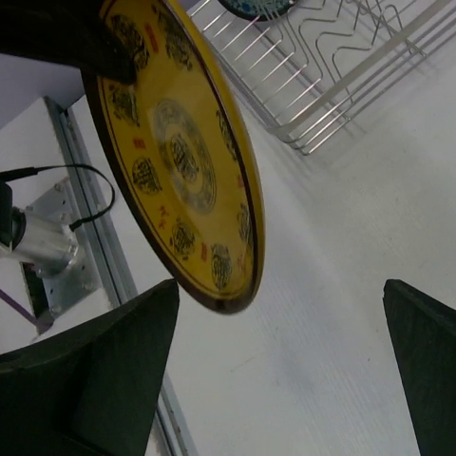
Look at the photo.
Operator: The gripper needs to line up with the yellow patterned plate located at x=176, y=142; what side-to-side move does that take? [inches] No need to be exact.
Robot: In the left-right direction, the yellow patterned plate located at x=176, y=142 is displaced from the claw by 2 inches to the left.
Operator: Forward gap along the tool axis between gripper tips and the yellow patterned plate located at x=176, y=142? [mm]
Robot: The fingertips would draw level with the yellow patterned plate located at x=176, y=142 after a forward move of 79 millimetres.
